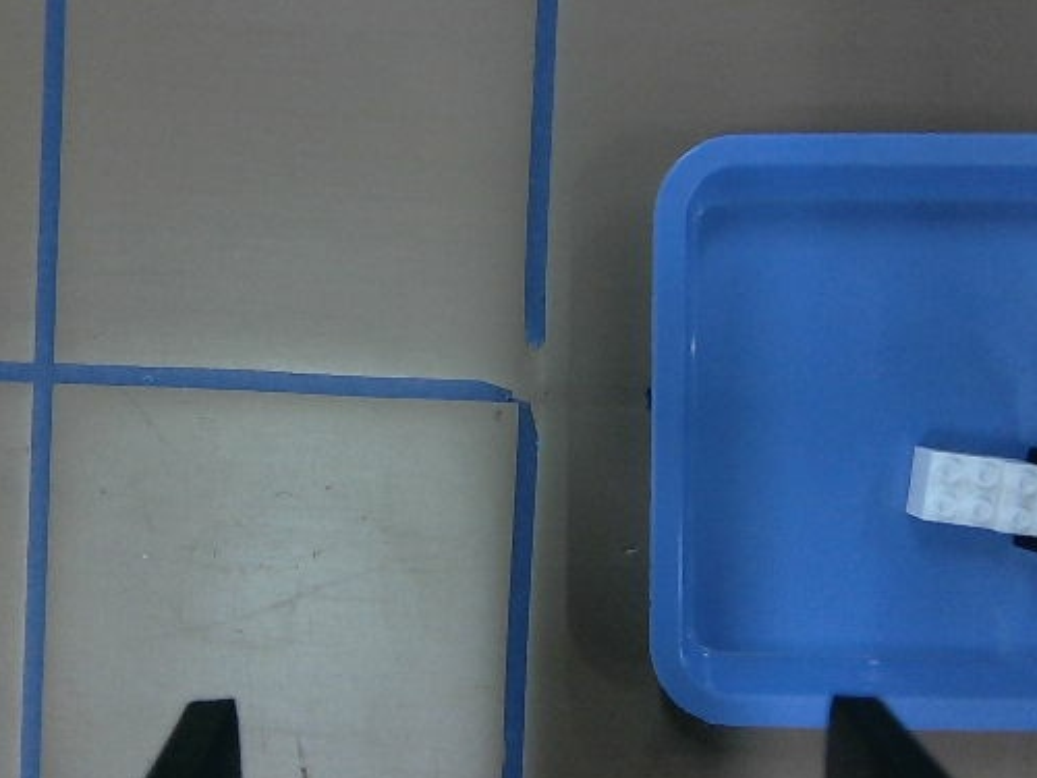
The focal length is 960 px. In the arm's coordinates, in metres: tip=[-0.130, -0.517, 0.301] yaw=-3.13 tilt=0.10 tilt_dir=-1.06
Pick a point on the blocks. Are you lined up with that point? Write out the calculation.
Blocks: pixel (988, 492)
Spot straight below the gripper: (519, 465)
Gap right in the picture ≈ 0.212 m
Gap up in the picture ≈ -0.011 m
Picture right, in the arm's axes = (cos(yaw), sin(yaw)) = (cos(-3.13), sin(-3.13)) = (-1.000, -0.012)
Picture up, in the arm's axes = (-sin(yaw), cos(yaw)) = (0.012, -1.000)
Move = gap right × picture right + gap up × picture up = 0.212 × (-1.000, -0.012) + (-0.011) × (0.012, -1.000) = (-0.212, 0.008) m
New position = tip + move = (-0.130, -0.517) + (-0.212, 0.008) = (-0.342, -0.509) m
Distance to move = √((-0.212)² + 0.008²) = 0.212 m
Lined up (within 0.02 m)? 0.212 ≥ 0.02, so no
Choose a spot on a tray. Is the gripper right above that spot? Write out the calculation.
Tray: pixel (770, 378)
Spot straight below the gripper: (519, 465)
Gap right in the picture ≈ 0.120 m
Gap up in the picture ≈ 0.042 m
Picture right, in the arm's axes = (cos(yaw), sin(yaw)) = (cos(-3.13), sin(-3.13)) = (-1.000, -0.012)
Picture up, in the arm's axes = (-sin(yaw), cos(yaw)) = (0.012, -1.000)
Move = gap right × picture right + gap up × picture up = 0.120 × (-1.000, -0.012) + 0.042 × (0.012, -1.000) = (-0.119, -0.043) m
New position = tip + move = (-0.130, -0.517) + (-0.119, -0.043) = (-0.249, -0.560) m
Distance to move = √((-0.119)² + (-0.043)²) = 0.127 m
Lined up (within 0.02 m)? 0.127 ≥ 0.02, so no
